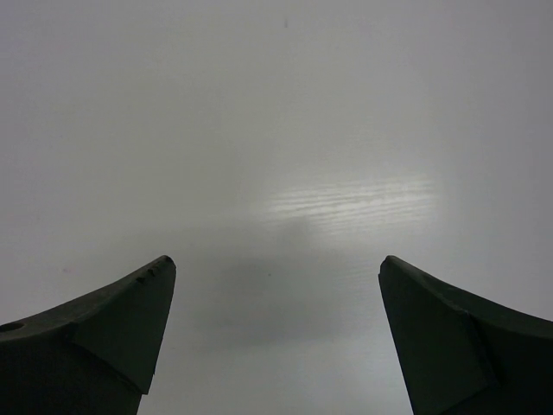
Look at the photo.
Along the viewing direction, how far away is the surface at (140, 124) (millimeters)? Tell me briefly.
The camera depth at the surface at (140, 124) is 334 mm.
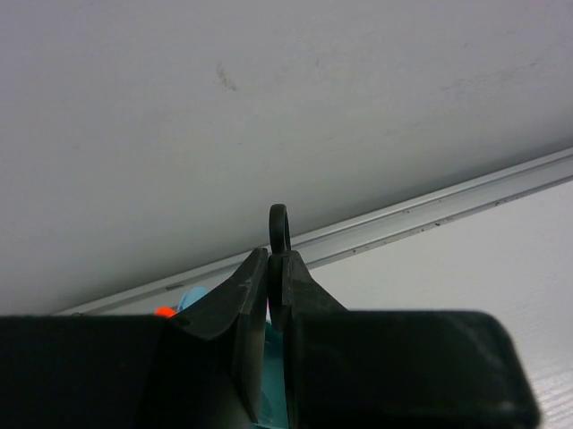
Along the viewing direction, how far away is the surface at (199, 93) (millimeters)? Tell me briefly.
The camera depth at the surface at (199, 93) is 280 mm.
